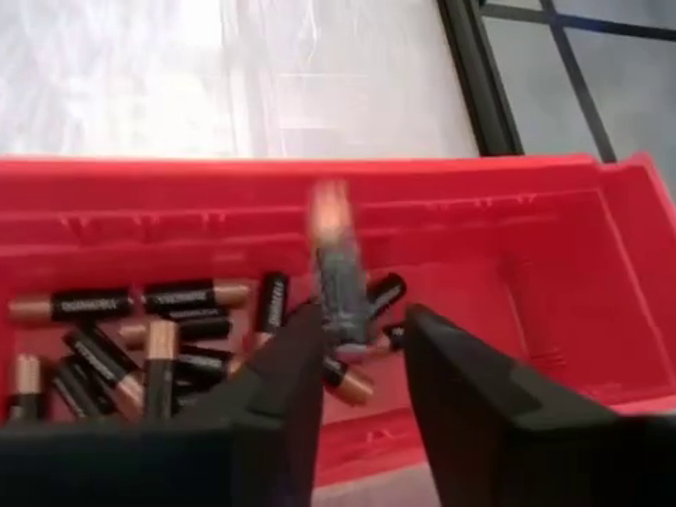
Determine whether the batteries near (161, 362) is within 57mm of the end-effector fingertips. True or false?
False.
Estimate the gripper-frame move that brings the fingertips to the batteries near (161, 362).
78mm left / 56mm down / 68mm forward.
